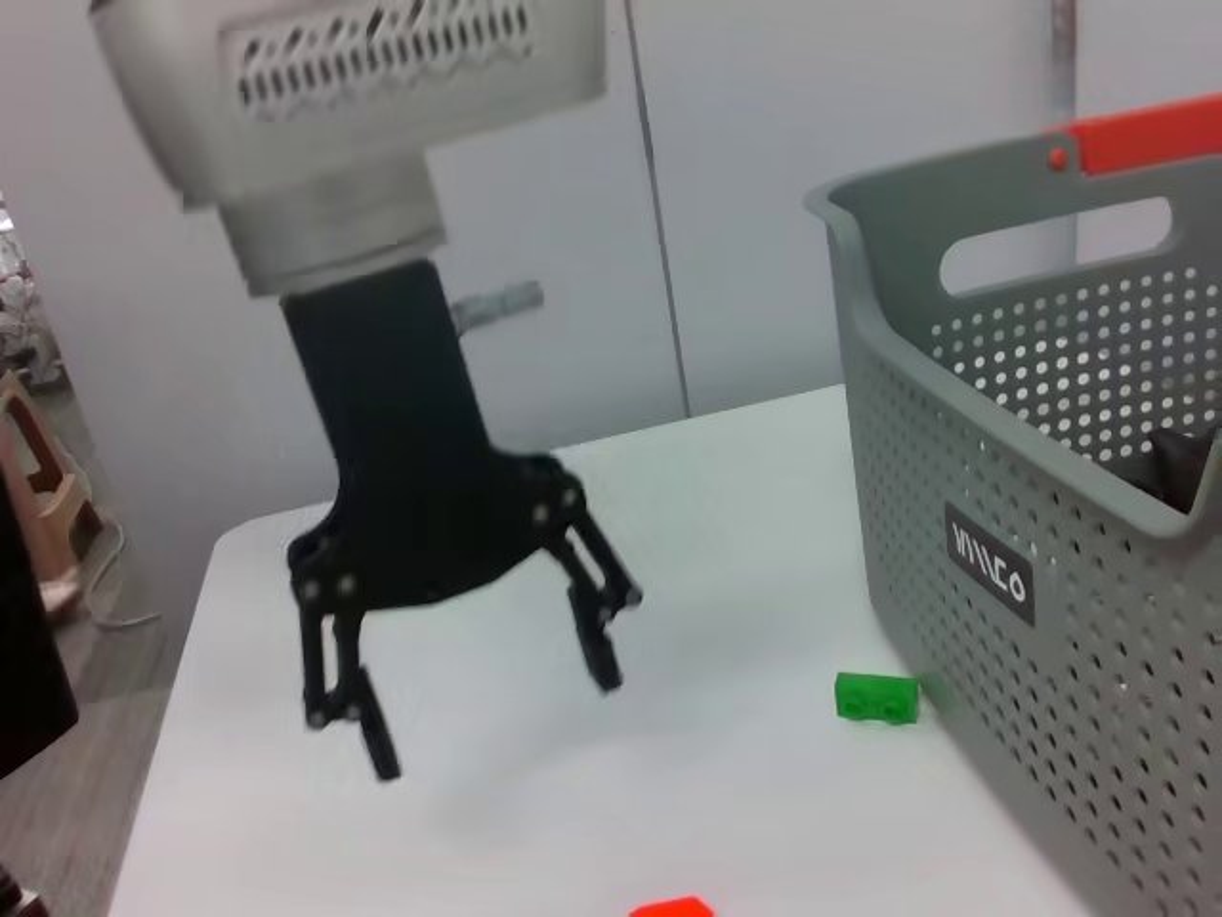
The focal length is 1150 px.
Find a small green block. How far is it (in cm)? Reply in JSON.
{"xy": [884, 698], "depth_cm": 44.8}
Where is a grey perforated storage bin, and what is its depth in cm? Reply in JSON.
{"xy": [1066, 663], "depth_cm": 32.6}
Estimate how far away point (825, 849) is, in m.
0.402
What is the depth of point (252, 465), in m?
0.786
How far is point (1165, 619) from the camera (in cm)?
27.2
